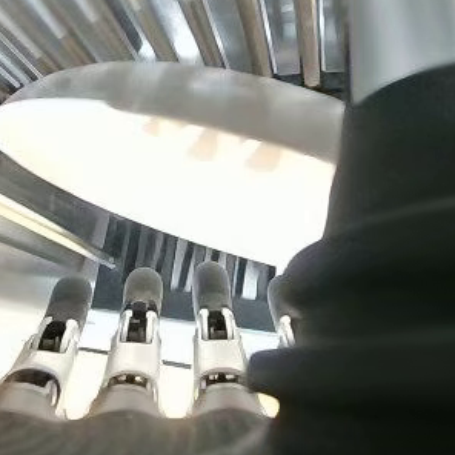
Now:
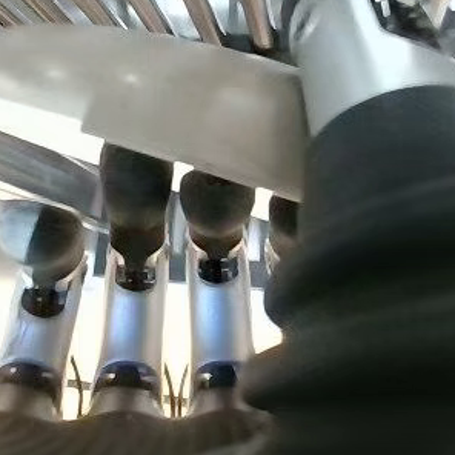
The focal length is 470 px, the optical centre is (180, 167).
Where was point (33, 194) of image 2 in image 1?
[42, 218]
